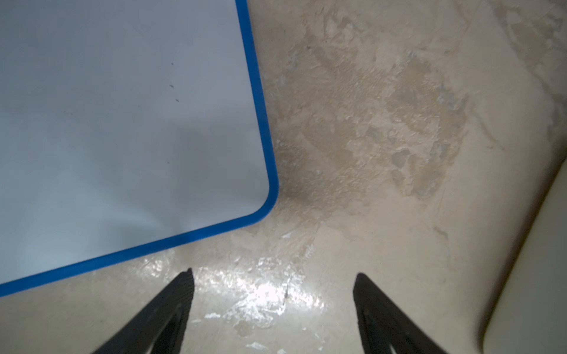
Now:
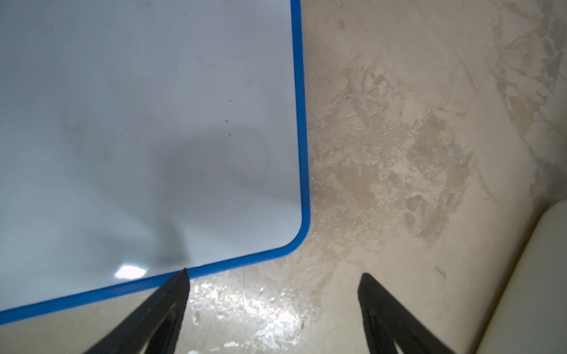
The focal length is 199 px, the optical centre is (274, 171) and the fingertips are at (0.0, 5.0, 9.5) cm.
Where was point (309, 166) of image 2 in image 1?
[271, 128]
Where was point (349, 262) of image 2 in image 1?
[331, 227]
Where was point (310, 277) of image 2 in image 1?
[288, 245]
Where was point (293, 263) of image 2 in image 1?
[267, 231]
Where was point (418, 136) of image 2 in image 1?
[399, 82]
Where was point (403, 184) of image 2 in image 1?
[385, 138]
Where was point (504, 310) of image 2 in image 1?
[522, 270]
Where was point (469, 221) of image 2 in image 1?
[471, 174]
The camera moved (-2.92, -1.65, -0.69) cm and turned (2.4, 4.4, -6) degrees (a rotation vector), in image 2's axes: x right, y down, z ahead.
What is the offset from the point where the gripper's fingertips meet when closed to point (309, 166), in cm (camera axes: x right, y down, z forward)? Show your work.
Match in image 1: (271, 128)
Lens distortion: small
Corrected for the turn = (271, 128) rotated by (-2.4, -4.4, 6) degrees = (260, 136)
Shift in x = 260 - 309 = -49 px
Pixels from centre = 260 - 274 = -14 px
Depth = (focal length × move right - pixels from centre × move ahead) / shift = (199 × (-2.92) - (-14) × (-0.69)) / (-49) = (-581.08 - 9.66) / (-49) = -590.74 / (-49) = 12.1 cm
Right of the camera = (x - centre x) × depth / focal length = (309 - 274) × 12.1 / 199 = 2.1 cm
Down from the camera = (y - centre y) × depth / focal length = (166 - 171) × 12.1 / 199 = -0.3 cm
Offset = (right, down, depth) - fingertips = (2.1, -0.3, 12.1) - (0.0, 5.0, 9.5) = (2.1, -5.3, 2.6) cm
If I closed now, would that point be between the fingertips? no
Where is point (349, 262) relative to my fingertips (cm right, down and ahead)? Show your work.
Match in image 1: (331, 227)
Lens distortion: small
Corrected for the turn = (331, 227) rotated by (-2.4, -4.4, 6) degrees = (309, 240)
Shift in x = 309 - 349 = -40 px
Pixels from centre = 309 - 274 = 35 px
Depth = (focal length × move right - pixels from centre × move ahead) / shift = (199 × (-2.92) - 35 × (-0.69)) / (-40) = (-581.08 - (-24.15)) / (-40) = -556.93 / (-40) = 13.9 cm
Right of the camera ≈ 5.3 cm
Down from the camera ≈ 6.0 cm
Offset = (right, down, depth) - fingertips = (5.3, 6.0, 13.9) - (0.0, 5.0, 9.5) = (5.3, 1.0, 4.4) cm
If I closed now, would that point be between the fingertips? no
